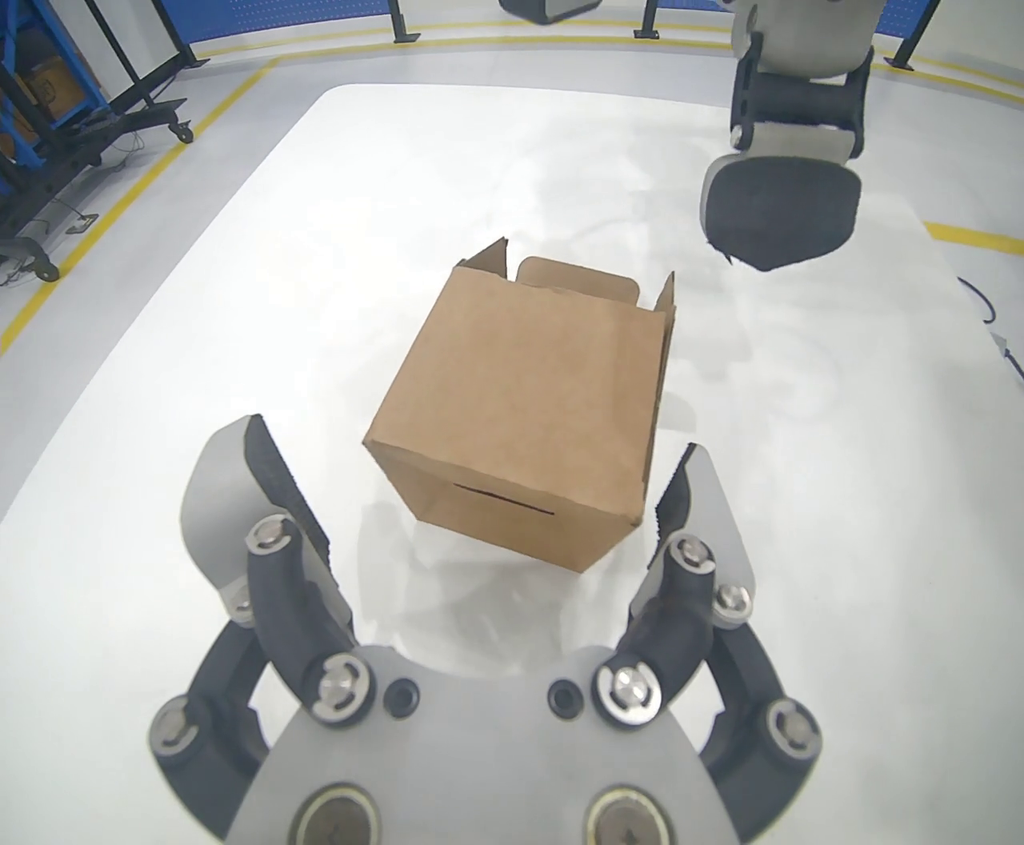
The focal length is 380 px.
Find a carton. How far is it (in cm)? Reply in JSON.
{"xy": [528, 415], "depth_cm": 10.8}
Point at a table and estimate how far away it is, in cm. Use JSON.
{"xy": [479, 162], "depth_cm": 33.0}
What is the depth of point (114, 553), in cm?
17.4
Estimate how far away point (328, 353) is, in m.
0.23
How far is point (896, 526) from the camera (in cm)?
17.4
